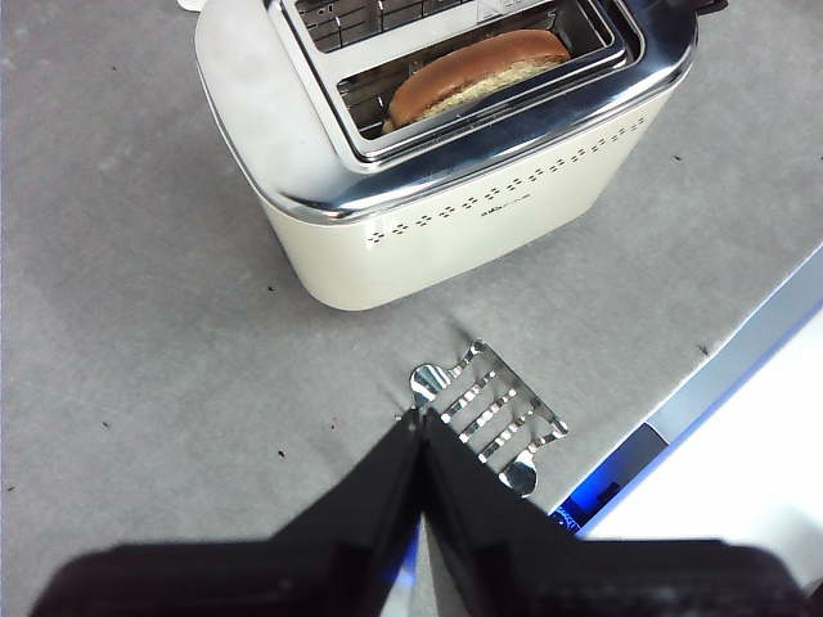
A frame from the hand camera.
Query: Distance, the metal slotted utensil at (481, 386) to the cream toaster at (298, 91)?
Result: approximately 9.5 inches
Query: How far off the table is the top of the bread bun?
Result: approximately 7.0 inches
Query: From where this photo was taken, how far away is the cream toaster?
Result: approximately 11.2 inches
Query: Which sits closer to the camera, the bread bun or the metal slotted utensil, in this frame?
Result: the bread bun
